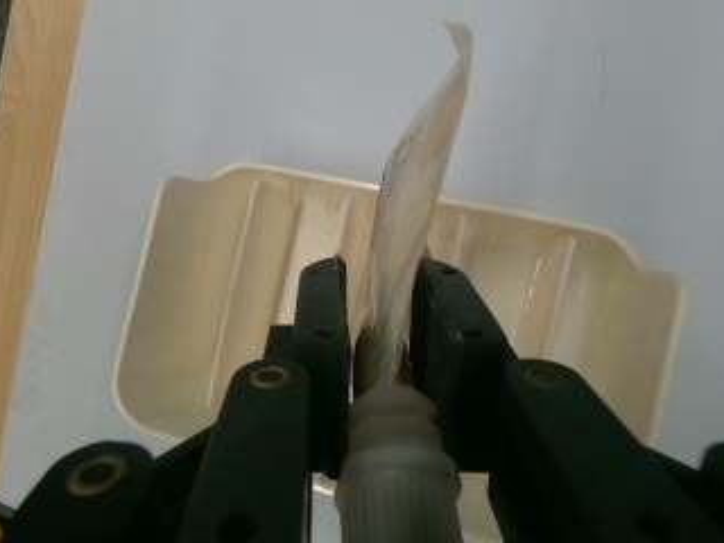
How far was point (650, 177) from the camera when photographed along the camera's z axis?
11.16 inches

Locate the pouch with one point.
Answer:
(415, 193)

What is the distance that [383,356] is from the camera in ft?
0.313

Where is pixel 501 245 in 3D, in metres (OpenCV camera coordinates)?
(0.080, -0.015, 0.291)

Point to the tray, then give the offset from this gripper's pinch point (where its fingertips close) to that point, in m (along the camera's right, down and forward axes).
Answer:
[222, 261], offset (-0.084, -0.014, 0.173)

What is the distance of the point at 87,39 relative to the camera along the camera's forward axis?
34.0 centimetres

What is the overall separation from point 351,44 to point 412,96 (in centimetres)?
5.3

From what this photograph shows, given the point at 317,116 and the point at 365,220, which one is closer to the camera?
the point at 365,220

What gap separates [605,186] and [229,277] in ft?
0.733

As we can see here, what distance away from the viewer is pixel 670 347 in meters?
0.196

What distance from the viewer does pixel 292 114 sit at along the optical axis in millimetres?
316

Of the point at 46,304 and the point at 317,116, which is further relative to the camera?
the point at 46,304

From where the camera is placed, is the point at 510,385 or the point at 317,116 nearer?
the point at 510,385

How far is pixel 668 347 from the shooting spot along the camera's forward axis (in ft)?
0.643

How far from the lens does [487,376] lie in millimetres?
79

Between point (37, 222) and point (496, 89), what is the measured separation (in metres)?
0.346

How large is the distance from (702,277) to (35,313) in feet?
1.414

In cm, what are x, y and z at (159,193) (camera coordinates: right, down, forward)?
(-9.8, -3.8, 23.0)

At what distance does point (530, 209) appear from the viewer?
29.3 centimetres
